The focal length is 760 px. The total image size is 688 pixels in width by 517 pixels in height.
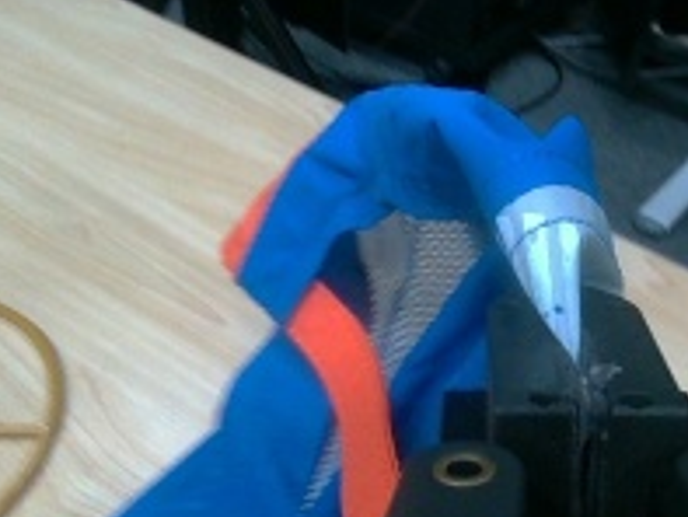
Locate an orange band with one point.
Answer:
(344, 396)

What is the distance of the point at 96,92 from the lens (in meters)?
0.526

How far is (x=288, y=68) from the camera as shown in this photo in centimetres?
163.3

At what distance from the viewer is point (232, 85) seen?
0.542m

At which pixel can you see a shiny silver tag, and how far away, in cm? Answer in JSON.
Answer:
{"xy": [553, 249], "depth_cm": 10.1}

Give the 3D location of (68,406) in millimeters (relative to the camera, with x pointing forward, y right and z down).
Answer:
(335, -112, 62)

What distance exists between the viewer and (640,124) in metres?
1.719

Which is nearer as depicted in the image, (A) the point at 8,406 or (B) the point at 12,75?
(A) the point at 8,406

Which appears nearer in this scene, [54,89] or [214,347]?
[214,347]

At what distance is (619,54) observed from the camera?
1.684 meters

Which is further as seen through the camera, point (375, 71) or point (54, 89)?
point (375, 71)

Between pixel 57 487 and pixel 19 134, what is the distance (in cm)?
25.4

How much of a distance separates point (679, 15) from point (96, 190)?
1.787 m

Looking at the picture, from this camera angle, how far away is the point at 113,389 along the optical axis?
34.2 cm

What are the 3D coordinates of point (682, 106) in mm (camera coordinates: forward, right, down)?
(1791, 835, -379)

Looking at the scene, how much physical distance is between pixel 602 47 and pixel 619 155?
1.736 ft

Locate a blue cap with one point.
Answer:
(267, 476)

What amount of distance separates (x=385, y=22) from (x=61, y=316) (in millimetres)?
1407

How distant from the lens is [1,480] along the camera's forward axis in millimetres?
309

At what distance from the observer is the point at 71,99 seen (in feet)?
1.706
